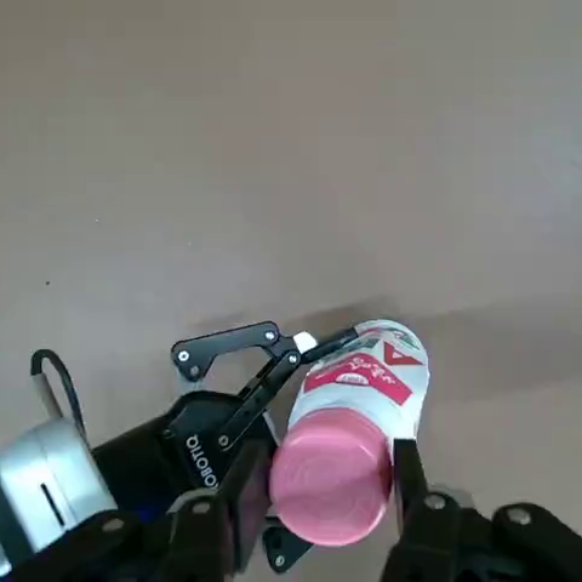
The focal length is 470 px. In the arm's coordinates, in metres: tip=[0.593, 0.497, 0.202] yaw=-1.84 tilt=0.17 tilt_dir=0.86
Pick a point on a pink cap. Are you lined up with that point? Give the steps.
Pink cap: pixel (331, 477)
Spot straight below the gripper: (333, 457)
Error right in the image ≈ 0.002 m
Error up in the image ≈ 0.000 m
Image right, in the arm's axes = (cos(yaw), sin(yaw)) = (cos(-1.84), sin(-1.84)) = (-0.266, -0.964)
Image up, in the arm's axes = (-sin(yaw), cos(yaw)) = (0.964, -0.266)
Move = error right × image right + error up × image up = 0.002 × (-0.266, -0.964) + 0.000 × (0.964, -0.266) = (-0.001, -0.002) m
Goal = tip + move = (0.593, 0.497) + (-0.001, -0.002) = (0.592, 0.495) m
Length of the move = √((-0.001)² + (-0.002)²) = 0.002 m
Lined up (within 0.02 m)? 0.002 < 0.02, so yes
